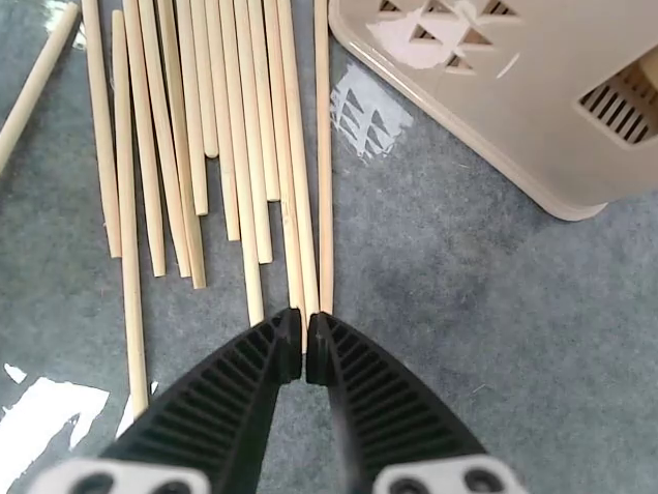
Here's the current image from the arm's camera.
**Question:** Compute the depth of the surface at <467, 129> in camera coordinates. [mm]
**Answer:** About 193 mm

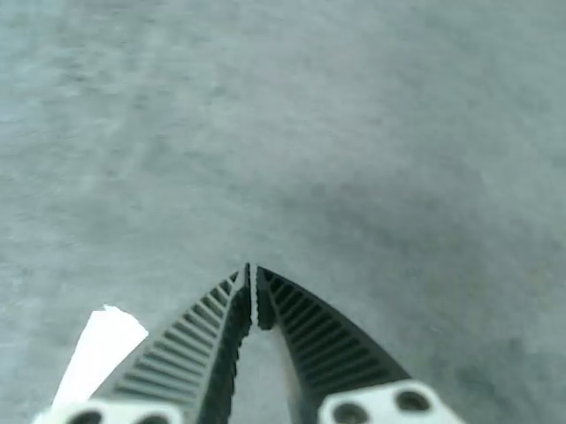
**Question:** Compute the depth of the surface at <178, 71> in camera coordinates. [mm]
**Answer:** About 208 mm

